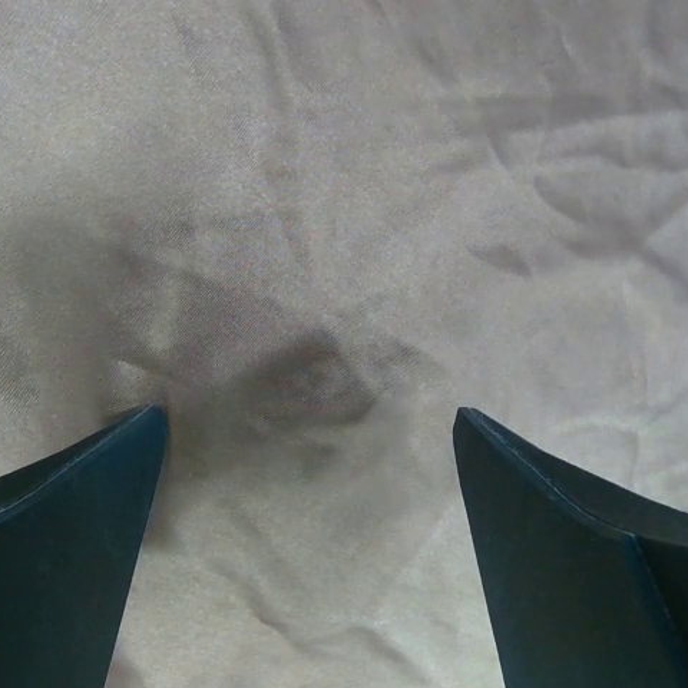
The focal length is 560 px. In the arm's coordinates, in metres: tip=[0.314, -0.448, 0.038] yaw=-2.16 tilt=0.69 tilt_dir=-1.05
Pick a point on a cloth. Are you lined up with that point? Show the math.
Cloth: pixel (316, 225)
Going straight down, the gripper lands at: (288, 400)
Offset right in the image ≈ 0.009 m
Offset up in the image ≈ 0.050 m
Image right, in the arm's axes = (cos(yaw), sin(yaw)) = (cos(-2.16), sin(-2.16)) = (-0.556, -0.831)
Image up, in the arm's axes = (-sin(yaw), cos(yaw)) = (0.831, -0.556)
Move = offset right × image right + offset up × image up = 0.009 × (-0.556, -0.831) + 0.050 × (0.831, -0.556) = (0.037, -0.035) m
Target = tip + move = (0.314, -0.448) + (0.037, -0.035) = (0.351, -0.483) m
Length of the move = √(0.037² + (-0.035)²) = 0.051 m
Lined up (within 0.02 m)? 0.051 ≥ 0.02, so no
